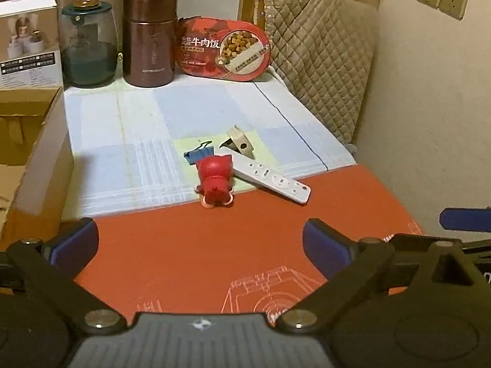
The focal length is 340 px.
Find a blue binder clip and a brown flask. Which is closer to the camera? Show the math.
Blue binder clip: at (194, 154), depth: about 49.4 cm
Brown flask: at (150, 33), depth: about 62.1 cm
Depths: 49.4 < 62.1
Answer: blue binder clip
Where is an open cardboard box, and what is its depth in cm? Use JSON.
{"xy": [47, 142], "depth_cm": 33.7}
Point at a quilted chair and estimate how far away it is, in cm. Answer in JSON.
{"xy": [319, 52], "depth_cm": 85.2}
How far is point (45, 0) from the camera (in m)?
0.553
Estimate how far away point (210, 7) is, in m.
0.950
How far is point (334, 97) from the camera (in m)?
0.948
